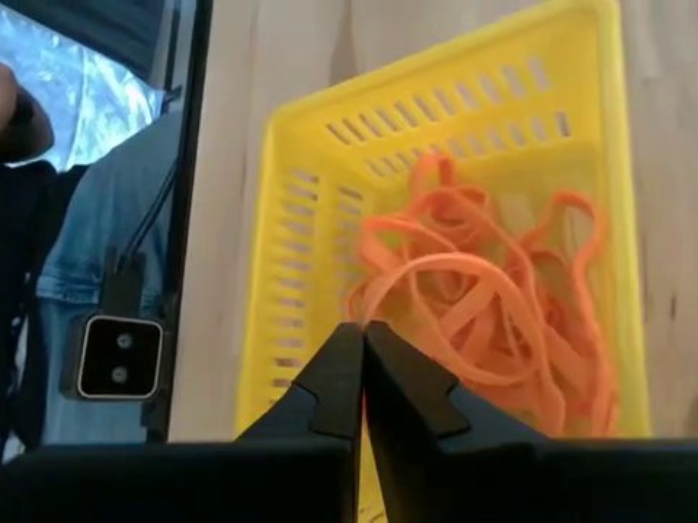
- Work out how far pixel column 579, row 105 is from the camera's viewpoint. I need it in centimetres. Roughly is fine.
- 14 centimetres.
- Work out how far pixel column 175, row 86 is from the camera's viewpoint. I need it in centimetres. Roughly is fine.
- 206 centimetres.
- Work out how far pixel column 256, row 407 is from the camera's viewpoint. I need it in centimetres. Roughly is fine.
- 16 centimetres.
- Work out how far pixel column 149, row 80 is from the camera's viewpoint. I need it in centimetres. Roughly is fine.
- 202 centimetres.
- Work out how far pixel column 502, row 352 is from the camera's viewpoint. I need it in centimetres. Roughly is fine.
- 14 centimetres.
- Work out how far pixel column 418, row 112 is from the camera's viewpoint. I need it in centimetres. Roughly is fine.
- 15 centimetres.
